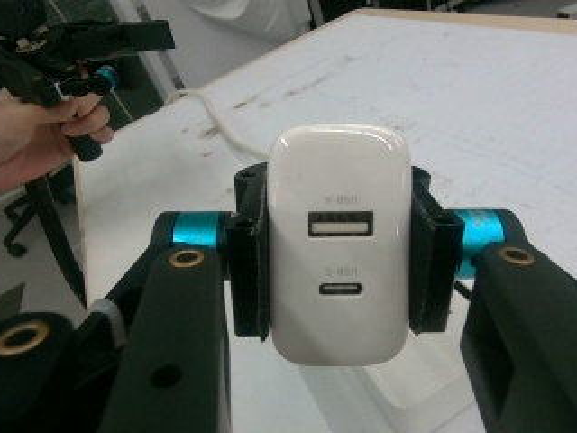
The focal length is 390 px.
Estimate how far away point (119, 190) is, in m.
0.436
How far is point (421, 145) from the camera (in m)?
0.321
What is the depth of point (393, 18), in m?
0.592
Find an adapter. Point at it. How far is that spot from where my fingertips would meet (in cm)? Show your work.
Where the fingertips would meet: at (328, 238), depth ≈ 11.2 cm
Adapter: at (338, 186), depth ≈ 9.0 cm
Ahead = object depth - fingertip depth = 9.0 - 11.2 = -2.2 cm
Right of the fingertips ≈ 0.1 cm
Down from the fingertips ≈ -1.3 cm
Total distance = √(ahead² + right² + down²) = √((-2.2)² + 0.1² + (-1.3)²) = 2.6 cm
